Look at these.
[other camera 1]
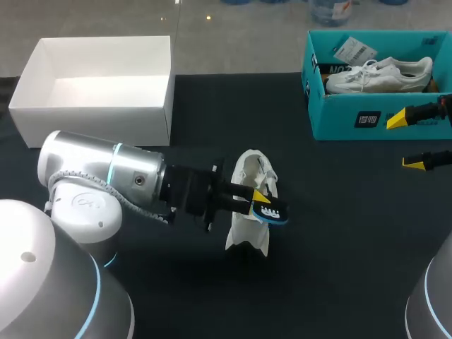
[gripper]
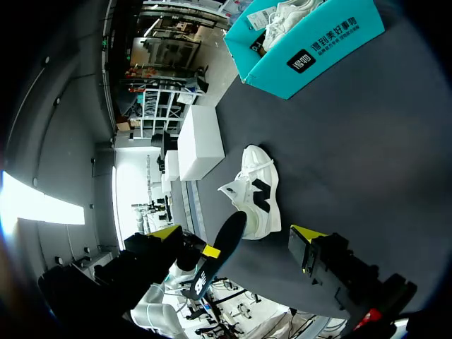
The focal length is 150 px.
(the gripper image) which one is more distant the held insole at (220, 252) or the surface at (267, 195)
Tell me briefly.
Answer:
The surface at (267, 195) is deeper.
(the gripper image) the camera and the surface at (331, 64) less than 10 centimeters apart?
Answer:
No
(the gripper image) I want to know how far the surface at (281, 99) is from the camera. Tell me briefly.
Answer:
It's 38.8 centimeters away.
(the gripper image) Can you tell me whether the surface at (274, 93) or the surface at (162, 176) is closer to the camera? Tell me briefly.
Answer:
The surface at (274, 93), by the look of it.
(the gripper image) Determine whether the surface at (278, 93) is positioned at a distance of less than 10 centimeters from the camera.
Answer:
No
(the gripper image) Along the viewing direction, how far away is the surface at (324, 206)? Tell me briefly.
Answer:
The depth is 29.9 centimeters.
